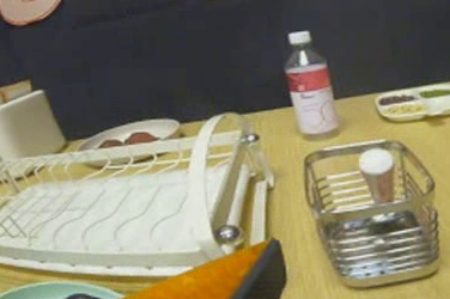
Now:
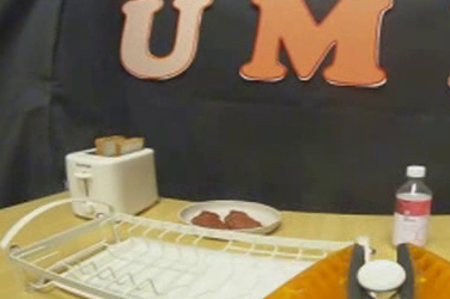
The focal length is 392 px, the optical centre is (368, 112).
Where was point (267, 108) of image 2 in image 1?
[148, 17]
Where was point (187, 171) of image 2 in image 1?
[86, 106]
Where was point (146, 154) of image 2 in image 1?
[35, 97]
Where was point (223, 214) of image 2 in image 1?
[123, 139]
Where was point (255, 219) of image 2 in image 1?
[154, 135]
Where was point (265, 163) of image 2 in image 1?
[158, 78]
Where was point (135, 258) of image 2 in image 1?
[32, 207]
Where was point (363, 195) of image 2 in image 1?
[267, 90]
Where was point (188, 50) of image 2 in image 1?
out of view
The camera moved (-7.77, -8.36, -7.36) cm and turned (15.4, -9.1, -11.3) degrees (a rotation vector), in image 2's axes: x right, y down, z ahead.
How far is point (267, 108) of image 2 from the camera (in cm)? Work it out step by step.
In image 1: (148, 17)
Lens distortion: too large to triangulate
Estimated depth ≈ 90.0 cm
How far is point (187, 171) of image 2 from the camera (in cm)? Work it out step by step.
In image 1: (86, 106)
Lens distortion: too large to triangulate
Estimated depth ≈ 89.9 cm
